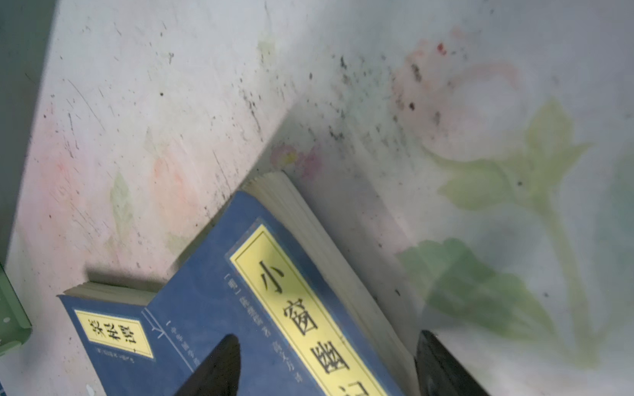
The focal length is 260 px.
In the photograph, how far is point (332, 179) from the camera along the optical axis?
0.109 meters

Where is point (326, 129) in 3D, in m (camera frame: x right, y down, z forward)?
(0.004, -0.026, 0.106)

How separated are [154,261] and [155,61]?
0.123 m

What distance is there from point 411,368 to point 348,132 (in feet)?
0.291

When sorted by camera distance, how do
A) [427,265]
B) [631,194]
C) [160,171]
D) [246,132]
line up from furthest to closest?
[160,171] → [246,132] → [427,265] → [631,194]

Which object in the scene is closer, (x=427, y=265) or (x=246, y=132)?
(x=427, y=265)

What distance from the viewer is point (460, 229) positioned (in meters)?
0.089

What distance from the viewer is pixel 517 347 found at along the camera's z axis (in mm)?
87

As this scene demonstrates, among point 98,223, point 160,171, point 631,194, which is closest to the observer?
point 631,194

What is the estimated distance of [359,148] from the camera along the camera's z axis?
0.101 metres

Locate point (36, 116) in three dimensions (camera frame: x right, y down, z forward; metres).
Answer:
(-0.241, -0.066, 0.232)

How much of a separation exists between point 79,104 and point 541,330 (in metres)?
0.289

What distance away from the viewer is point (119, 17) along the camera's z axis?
15.4cm

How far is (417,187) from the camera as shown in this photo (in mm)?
93

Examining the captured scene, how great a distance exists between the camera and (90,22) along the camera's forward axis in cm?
16.8

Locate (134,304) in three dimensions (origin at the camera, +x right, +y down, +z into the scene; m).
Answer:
(-0.125, 0.069, 0.181)

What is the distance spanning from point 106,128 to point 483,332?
0.793 feet

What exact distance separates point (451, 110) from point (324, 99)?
0.047 m

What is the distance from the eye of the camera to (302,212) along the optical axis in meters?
0.107

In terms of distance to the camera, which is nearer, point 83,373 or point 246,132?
point 246,132

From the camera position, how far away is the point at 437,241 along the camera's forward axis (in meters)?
0.094

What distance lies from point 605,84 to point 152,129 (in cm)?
19.9

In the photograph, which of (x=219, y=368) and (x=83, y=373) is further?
(x=83, y=373)
